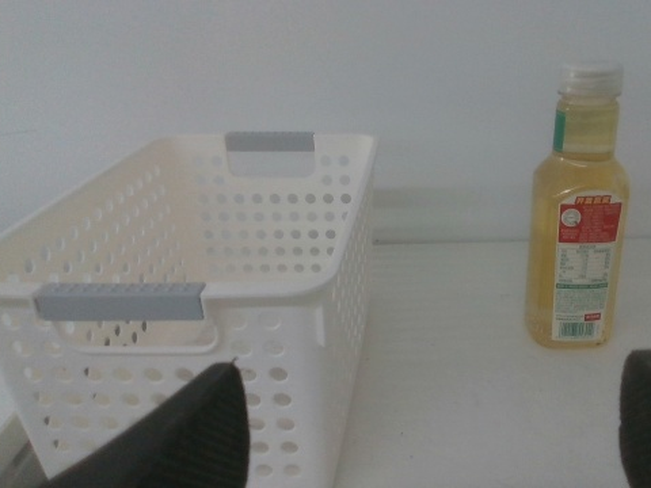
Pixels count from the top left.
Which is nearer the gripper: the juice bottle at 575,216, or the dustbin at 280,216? juice bottle
